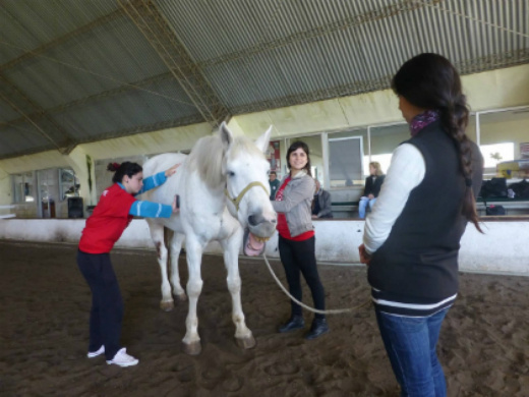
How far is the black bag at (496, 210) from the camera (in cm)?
585.5
